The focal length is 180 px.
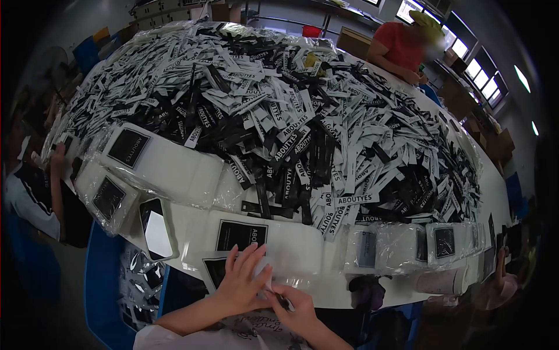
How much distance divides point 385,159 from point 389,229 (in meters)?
0.175

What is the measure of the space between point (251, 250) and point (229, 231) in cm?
10.6

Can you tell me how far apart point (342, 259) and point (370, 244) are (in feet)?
0.256

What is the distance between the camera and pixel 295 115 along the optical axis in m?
0.434

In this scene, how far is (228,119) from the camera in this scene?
15.79 inches

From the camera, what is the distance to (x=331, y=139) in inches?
17.01

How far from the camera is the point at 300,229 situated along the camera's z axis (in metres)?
0.355

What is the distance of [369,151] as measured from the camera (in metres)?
0.436

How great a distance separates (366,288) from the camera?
0.323 meters

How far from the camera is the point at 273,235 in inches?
13.69

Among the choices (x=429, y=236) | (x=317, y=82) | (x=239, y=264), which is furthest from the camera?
(x=317, y=82)

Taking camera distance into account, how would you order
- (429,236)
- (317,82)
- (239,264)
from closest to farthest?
(239,264)
(429,236)
(317,82)

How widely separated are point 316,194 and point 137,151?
0.429 meters

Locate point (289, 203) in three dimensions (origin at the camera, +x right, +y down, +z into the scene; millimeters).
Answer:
(30, 66, 406)

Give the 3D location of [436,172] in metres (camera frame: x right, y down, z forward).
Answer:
(0.480, -0.005, 0.376)

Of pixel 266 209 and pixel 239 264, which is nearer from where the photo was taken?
pixel 239 264

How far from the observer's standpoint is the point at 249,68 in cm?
48.0

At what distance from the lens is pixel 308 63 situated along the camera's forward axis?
55.4cm

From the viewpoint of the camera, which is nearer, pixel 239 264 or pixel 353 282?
pixel 239 264

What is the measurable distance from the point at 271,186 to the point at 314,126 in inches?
7.51

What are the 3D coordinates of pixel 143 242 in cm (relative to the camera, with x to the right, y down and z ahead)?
(-32.6, 16.6, 32.2)

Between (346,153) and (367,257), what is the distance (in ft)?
0.857
